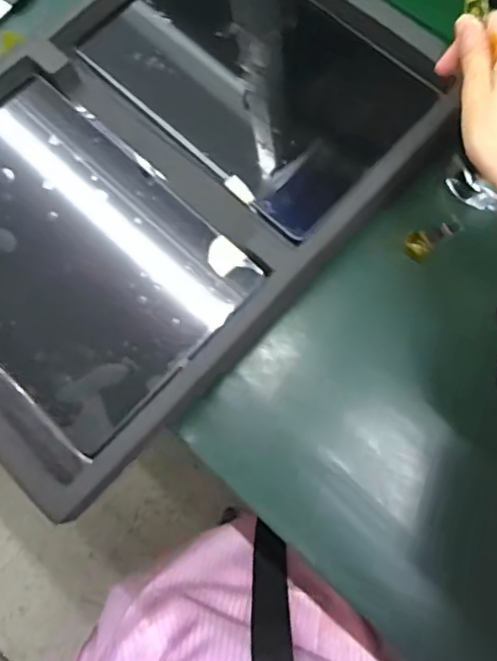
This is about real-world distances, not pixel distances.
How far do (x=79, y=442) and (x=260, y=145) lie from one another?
2.018ft

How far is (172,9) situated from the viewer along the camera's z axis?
0.707 metres

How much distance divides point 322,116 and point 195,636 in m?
0.886

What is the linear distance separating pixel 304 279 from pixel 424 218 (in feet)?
0.420

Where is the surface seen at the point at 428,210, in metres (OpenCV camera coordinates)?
(0.143, -0.096, 0.438)

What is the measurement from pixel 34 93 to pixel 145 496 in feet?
2.546

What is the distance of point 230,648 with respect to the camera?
0.438m

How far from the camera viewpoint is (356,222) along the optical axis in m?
0.387

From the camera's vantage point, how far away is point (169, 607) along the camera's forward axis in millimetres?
488

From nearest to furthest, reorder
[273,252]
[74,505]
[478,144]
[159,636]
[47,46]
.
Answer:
1. [478,144]
2. [74,505]
3. [273,252]
4. [47,46]
5. [159,636]

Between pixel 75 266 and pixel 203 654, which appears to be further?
pixel 203 654

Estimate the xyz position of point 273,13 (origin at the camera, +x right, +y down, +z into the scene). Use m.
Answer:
(0.027, -0.352, 0.599)

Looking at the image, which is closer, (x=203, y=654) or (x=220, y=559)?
(x=203, y=654)

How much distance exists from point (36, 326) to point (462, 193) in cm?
32.4

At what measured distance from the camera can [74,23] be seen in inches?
16.64

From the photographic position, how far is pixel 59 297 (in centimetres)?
38.5

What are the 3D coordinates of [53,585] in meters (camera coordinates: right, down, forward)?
(-0.335, 0.438, 1.042)

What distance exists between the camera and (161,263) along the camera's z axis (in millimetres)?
386

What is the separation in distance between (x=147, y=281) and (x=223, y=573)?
1.008 feet

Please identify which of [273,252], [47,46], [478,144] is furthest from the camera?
[47,46]

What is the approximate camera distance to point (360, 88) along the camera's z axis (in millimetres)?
993

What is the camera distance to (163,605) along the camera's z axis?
0.494 meters

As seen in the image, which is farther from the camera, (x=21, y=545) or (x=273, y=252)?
(x=21, y=545)
